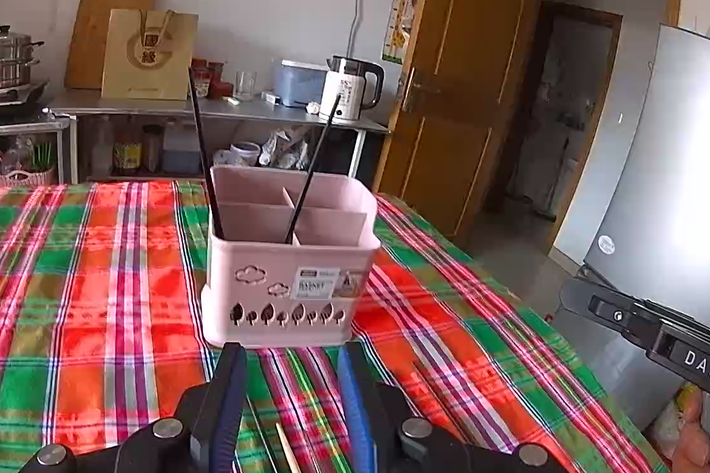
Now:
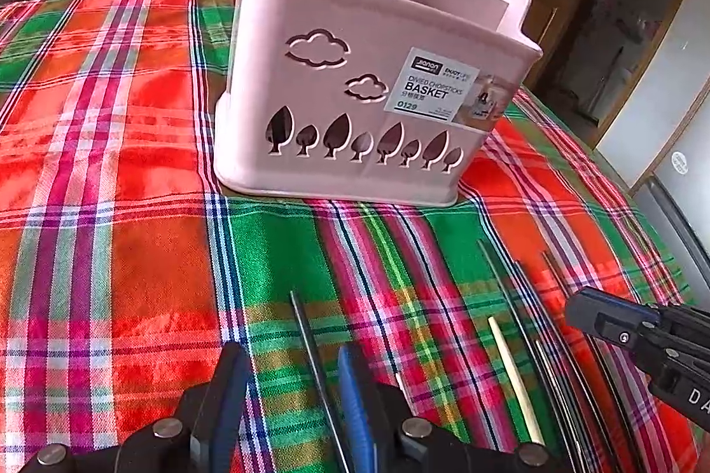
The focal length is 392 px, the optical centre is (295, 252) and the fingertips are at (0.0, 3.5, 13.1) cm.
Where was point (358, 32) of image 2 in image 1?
[269, 264]
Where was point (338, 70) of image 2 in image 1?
[262, 283]
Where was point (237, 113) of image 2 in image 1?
[214, 307]
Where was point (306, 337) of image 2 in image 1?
[256, 417]
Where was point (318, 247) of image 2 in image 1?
[262, 375]
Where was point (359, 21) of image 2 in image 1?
[269, 259]
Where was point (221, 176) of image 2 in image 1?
[207, 338]
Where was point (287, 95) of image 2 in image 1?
[238, 298]
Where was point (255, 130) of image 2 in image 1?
[224, 316]
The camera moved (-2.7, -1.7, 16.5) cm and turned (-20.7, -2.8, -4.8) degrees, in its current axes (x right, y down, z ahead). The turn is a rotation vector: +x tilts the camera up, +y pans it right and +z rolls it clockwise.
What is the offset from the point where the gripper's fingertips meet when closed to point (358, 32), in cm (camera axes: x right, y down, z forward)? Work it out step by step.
Match in image 1: (269, 264)
Lens distortion: too large to triangulate
Estimated depth ≈ 13.5 cm
Right of the camera ≈ 2.5 cm
Down from the camera ≈ -8.7 cm
From the fingertips = (right, down, depth) - fingertips = (2.5, -8.7, 13.5) - (0.0, 3.5, 13.1) = (2.5, -12.2, 0.4) cm
Is that point where the fingertips would close? no
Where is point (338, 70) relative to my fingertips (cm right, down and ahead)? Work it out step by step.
Match in image 1: (262, 283)
Lens distortion: too large to triangulate
Estimated depth ≈ 14.9 cm
Right of the camera ≈ 1.8 cm
Down from the camera ≈ -7.5 cm
From the fingertips = (right, down, depth) - fingertips = (1.8, -7.5, 14.9) - (0.0, 3.5, 13.1) = (1.8, -11.0, 1.8) cm
Is that point where the fingertips would close? no
